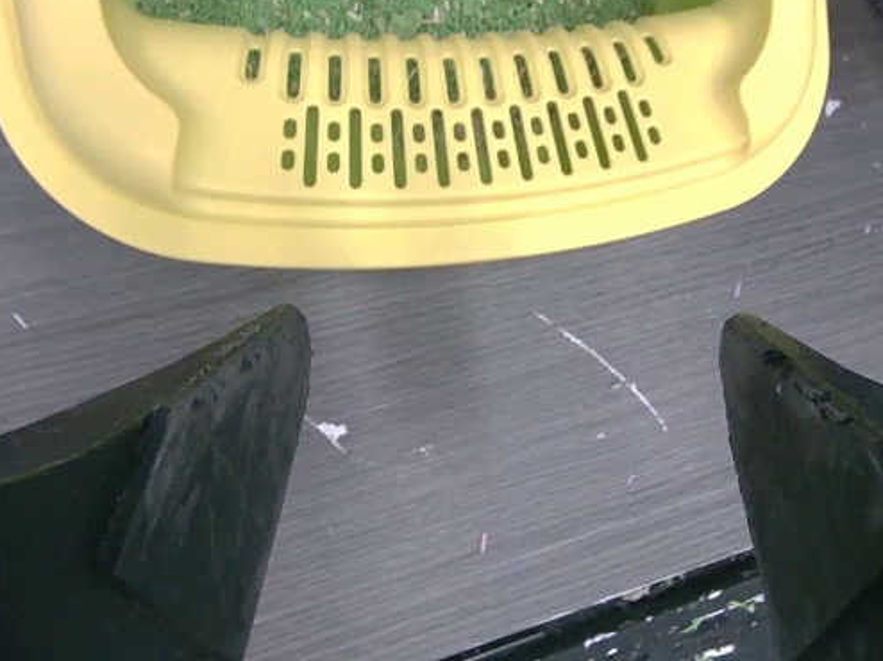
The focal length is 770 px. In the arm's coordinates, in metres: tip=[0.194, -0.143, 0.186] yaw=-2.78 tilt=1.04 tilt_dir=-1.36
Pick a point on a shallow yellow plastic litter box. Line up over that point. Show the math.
Shallow yellow plastic litter box: pixel (238, 147)
Spot straight below the gripper: (406, 341)
Error right in the image ≈ -0.059 m
Error up in the image ≈ 0.052 m
Image right, in the arm's axes = (cos(yaw), sin(yaw)) = (cos(-2.78), sin(-2.78)) = (-0.935, -0.354)
Image up, in the arm's axes = (-sin(yaw), cos(yaw)) = (0.354, -0.935)
Move = error right × image right + error up × image up = -0.059 × (-0.935, -0.354) + 0.052 × (0.354, -0.935) = (0.074, -0.028) m
New position = tip + move = (0.194, -0.143) + (0.074, -0.028) = (0.268, -0.171) m
Distance to move = √(0.074² + (-0.028)²) = 0.079 m
Lined up before the move (within 0.02 m)? 0.079 ≥ 0.02, so no
